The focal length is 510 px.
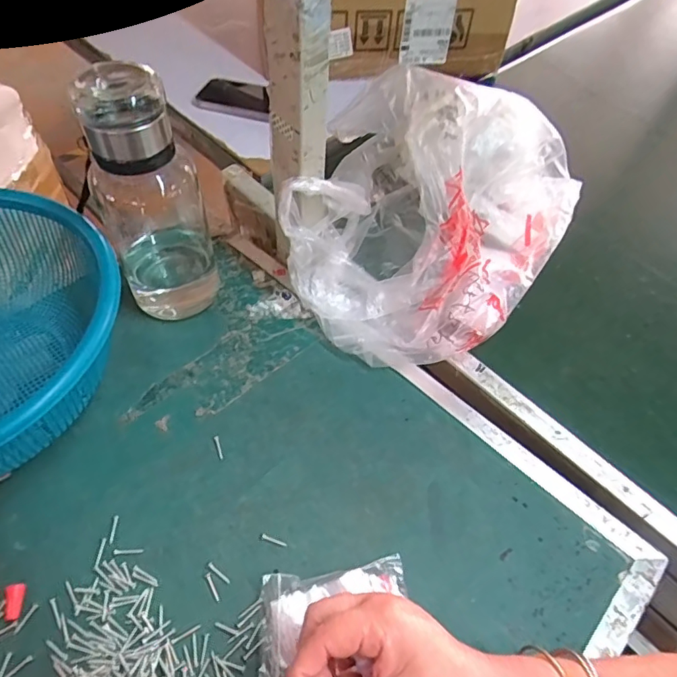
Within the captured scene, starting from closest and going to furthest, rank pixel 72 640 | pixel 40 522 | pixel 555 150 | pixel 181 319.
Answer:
pixel 72 640 → pixel 40 522 → pixel 181 319 → pixel 555 150

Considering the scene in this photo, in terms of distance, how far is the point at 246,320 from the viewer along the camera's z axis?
1.719 ft

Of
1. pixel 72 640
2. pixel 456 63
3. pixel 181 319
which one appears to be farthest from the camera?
pixel 456 63

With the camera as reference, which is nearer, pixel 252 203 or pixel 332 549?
pixel 332 549

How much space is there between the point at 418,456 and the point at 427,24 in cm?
65.1

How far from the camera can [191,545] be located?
0.389 meters

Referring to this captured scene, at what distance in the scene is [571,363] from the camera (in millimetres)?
505

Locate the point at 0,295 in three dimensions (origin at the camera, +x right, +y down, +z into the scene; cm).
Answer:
(-34.6, -4.4, 52.0)

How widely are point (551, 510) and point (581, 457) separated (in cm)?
5.6

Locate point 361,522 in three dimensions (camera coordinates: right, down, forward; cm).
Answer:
(1.8, 14.6, 40.5)

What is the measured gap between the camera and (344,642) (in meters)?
0.276

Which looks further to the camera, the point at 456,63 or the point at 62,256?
the point at 456,63

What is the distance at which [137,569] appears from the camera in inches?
14.84

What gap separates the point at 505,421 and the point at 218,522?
26.7cm

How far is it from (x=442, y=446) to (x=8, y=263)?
467mm

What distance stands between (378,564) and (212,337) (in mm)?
268

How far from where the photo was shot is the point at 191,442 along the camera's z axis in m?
0.439

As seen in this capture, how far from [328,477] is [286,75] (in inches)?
12.67

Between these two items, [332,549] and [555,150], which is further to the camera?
[555,150]

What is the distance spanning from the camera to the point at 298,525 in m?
0.403

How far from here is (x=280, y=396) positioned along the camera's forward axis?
1.547 feet

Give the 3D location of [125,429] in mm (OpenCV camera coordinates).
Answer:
(-186, 79, 444)

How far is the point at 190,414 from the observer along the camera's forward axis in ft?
1.492
